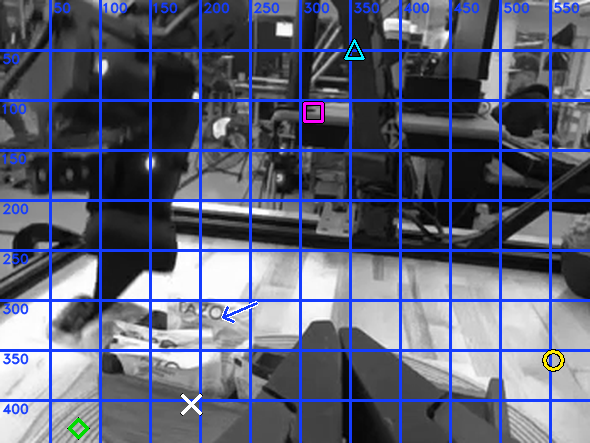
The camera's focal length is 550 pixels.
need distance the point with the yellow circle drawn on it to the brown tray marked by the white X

About 46.6 centimetres, straight-line.

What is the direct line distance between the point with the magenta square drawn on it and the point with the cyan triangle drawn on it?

approx 45.3 centimetres

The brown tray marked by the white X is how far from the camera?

I'd say 37.5 centimetres.

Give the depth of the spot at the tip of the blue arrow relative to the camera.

Estimated at 40.2 centimetres.

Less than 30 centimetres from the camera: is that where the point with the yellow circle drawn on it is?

No.

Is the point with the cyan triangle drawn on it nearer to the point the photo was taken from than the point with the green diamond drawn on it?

No.

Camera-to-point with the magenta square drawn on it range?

Close to 111.1 centimetres.

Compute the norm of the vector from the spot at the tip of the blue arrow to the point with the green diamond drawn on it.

Best guess: 16.7 centimetres.

